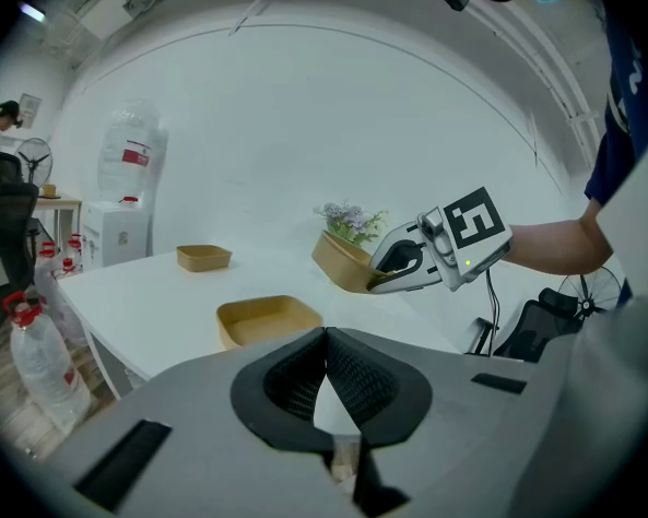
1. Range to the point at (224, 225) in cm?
68.1
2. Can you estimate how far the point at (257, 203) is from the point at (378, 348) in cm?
73.1
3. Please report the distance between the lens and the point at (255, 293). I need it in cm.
41.5
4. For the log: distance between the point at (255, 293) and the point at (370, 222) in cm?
44.9
